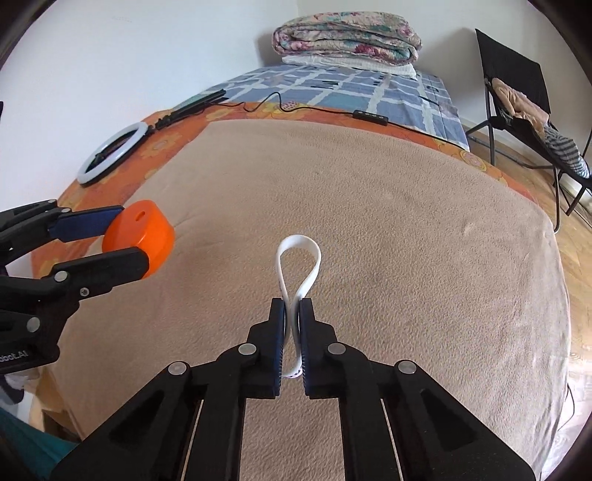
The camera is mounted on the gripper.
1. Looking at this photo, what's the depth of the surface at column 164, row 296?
It's 18.4 centimetres away.
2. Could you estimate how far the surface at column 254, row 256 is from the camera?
About 20.1 centimetres from the camera.
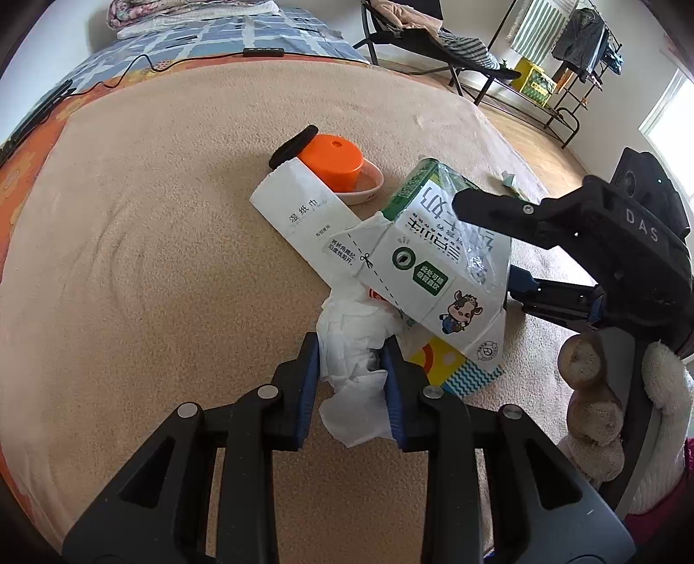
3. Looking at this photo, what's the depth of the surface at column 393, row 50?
It's 127.9 centimetres away.
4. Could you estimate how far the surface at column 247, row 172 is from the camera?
About 16.7 centimetres from the camera.
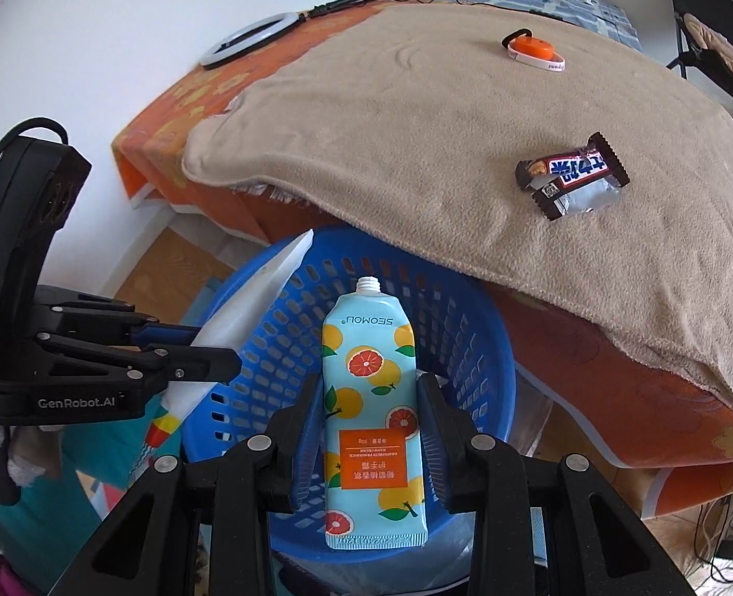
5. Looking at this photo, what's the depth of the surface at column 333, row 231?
It's 25.5 centimetres away.
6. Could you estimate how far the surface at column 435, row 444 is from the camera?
About 8.5 centimetres from the camera.
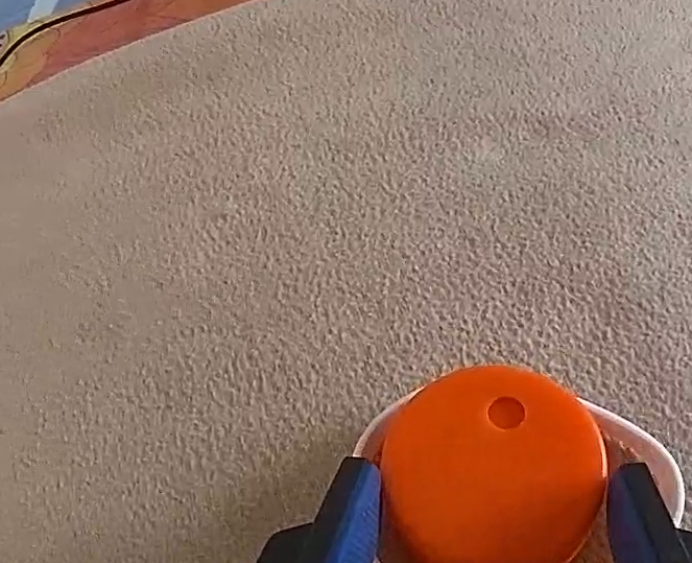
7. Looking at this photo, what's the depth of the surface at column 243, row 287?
It's 18.1 centimetres away.
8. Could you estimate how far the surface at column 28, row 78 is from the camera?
About 30.9 centimetres from the camera.
